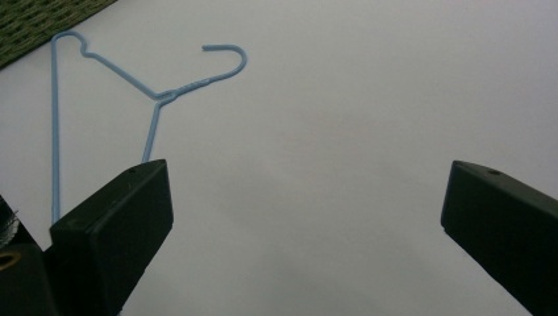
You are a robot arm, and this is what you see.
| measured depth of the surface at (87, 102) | 11.4 inches |
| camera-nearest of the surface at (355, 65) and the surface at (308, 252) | The surface at (308, 252) |
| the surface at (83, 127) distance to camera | 10.7 inches |
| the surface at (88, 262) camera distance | 2.3 inches |
